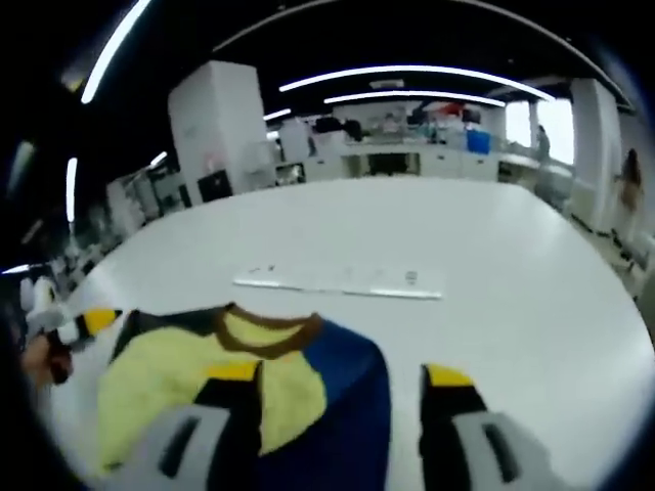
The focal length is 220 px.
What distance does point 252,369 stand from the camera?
86mm

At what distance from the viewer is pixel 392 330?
0.658 feet

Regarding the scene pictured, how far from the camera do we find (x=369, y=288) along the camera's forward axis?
10.12 inches

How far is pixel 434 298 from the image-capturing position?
225 mm

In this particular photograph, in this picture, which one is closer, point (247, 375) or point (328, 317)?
point (247, 375)

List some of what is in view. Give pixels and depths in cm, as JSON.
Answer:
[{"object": "table", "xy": [491, 235], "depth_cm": 31.2}, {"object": "white strip", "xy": [343, 282], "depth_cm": 27.5}]

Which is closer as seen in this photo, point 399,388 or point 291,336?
point 399,388

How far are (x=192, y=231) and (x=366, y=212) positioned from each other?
57.9 centimetres

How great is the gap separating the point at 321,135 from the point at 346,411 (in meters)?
2.355

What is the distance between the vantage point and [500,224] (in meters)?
0.342

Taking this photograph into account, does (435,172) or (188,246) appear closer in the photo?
(188,246)

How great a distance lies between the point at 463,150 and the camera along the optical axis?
1.843 meters

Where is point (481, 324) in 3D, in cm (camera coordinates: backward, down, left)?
(-18.0, 6.2, -15.0)

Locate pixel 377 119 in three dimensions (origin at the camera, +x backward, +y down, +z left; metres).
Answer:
(-4.913, -4.064, -1.135)

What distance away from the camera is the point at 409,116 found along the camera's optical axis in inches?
182.20

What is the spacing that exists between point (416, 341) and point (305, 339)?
0.346ft

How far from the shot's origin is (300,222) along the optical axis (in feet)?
1.568

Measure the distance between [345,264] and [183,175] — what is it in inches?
129.05
